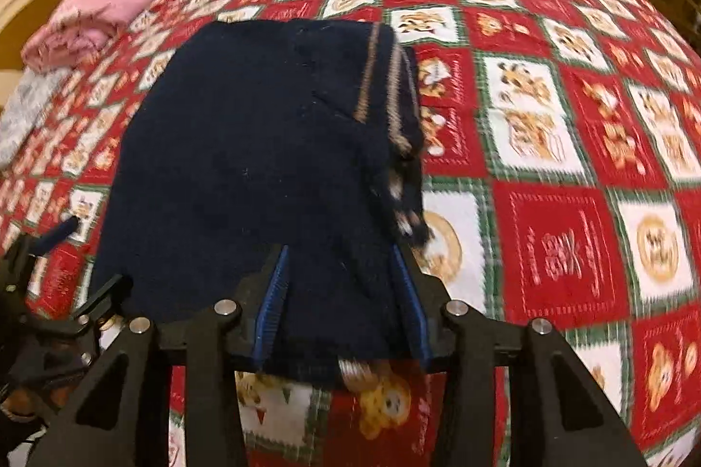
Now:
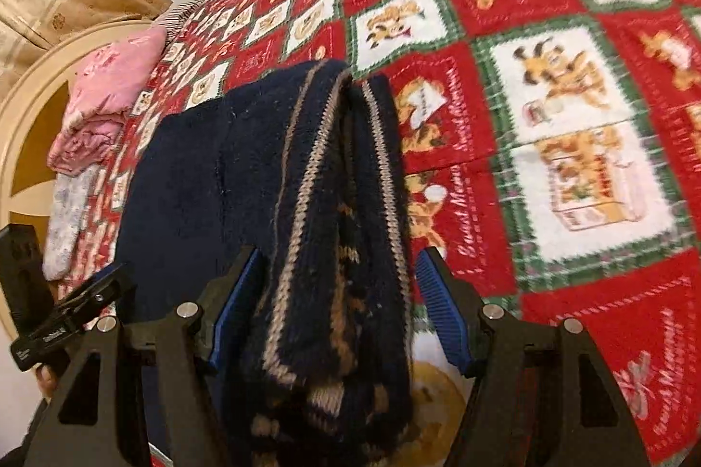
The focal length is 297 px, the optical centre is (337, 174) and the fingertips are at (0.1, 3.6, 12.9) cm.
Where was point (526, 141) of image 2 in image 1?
[497, 107]
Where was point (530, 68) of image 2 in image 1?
[506, 74]
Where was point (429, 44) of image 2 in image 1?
[445, 43]
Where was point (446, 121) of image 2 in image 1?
[449, 85]
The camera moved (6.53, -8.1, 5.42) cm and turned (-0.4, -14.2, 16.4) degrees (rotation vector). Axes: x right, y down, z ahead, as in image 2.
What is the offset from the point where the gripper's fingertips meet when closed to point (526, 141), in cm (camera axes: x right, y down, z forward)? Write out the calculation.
Match in image 1: (497, 107)
Lens distortion: too large to triangulate
Depth by eye ≈ 12.1 cm
Right of the camera ≈ 9.1 cm
Down from the camera ≈ -1.6 cm
Offset = (right, down, depth) − fingertips = (9.1, -1.6, 12.1) − (0.1, 3.6, 12.9) = (9.0, -5.2, -0.8) cm
Between the fingers? no
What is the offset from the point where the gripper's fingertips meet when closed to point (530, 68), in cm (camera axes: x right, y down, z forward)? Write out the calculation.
Match in image 1: (506, 74)
Lens distortion: too large to triangulate
Depth by eye ≈ 13.3 cm
Right of the camera ≈ 10.8 cm
Down from the camera ≈ -6.0 cm
Offset = (right, down, depth) − fingertips = (10.8, -6.0, 13.3) − (0.1, 3.6, 12.9) = (10.7, -9.6, 0.4) cm
Between the fingers? no
